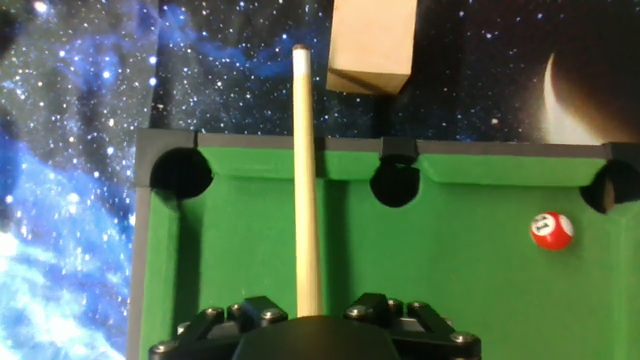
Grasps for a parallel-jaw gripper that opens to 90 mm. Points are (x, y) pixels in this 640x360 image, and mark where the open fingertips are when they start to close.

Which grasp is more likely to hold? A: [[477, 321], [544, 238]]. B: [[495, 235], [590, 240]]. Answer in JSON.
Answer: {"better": "B", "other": "finger_hits_object"}

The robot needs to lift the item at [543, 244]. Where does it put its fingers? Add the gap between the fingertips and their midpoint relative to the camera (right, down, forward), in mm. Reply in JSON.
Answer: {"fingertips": [[539, 264], [547, 194]], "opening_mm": 47, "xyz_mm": [148, 36, 304]}

